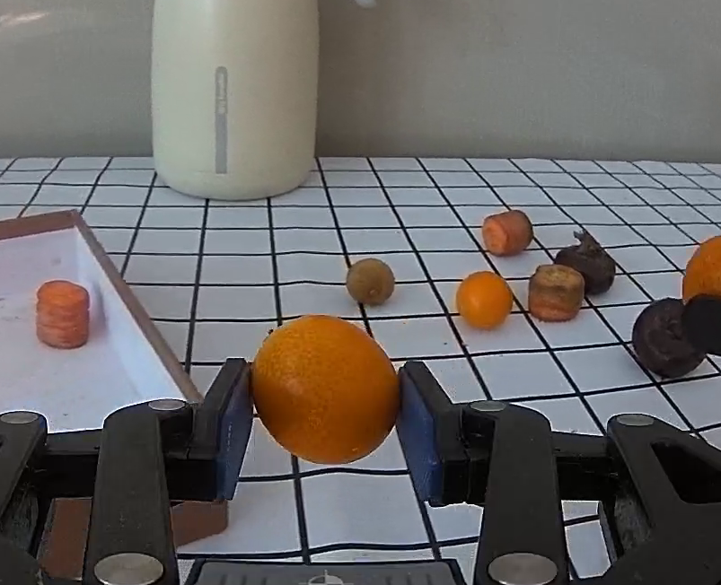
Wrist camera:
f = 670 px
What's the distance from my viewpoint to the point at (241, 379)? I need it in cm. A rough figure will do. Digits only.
14
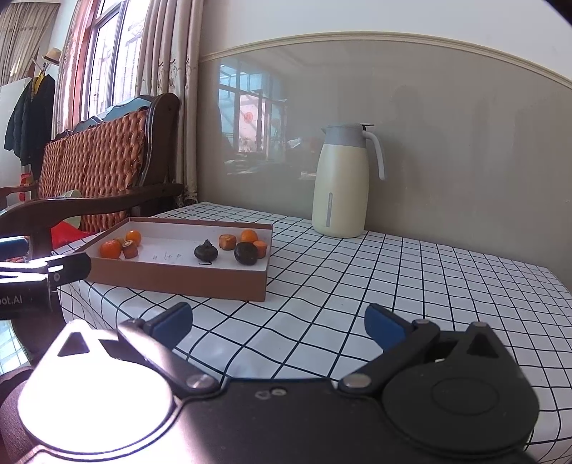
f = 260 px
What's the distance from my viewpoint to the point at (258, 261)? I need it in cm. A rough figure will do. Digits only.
47
